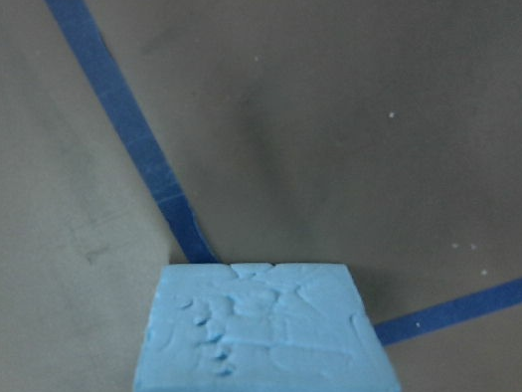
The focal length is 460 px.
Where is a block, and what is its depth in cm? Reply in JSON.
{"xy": [263, 365], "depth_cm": 10.8}
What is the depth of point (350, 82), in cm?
14.5
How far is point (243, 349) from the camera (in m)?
0.11
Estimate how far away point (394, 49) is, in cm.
14.1
